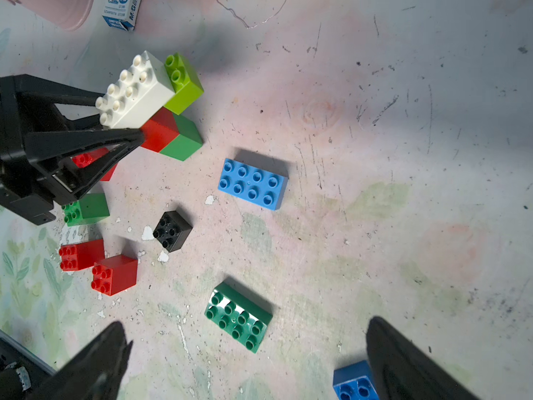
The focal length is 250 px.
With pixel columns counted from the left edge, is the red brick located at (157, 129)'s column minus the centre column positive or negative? negative
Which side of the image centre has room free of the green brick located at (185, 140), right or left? right
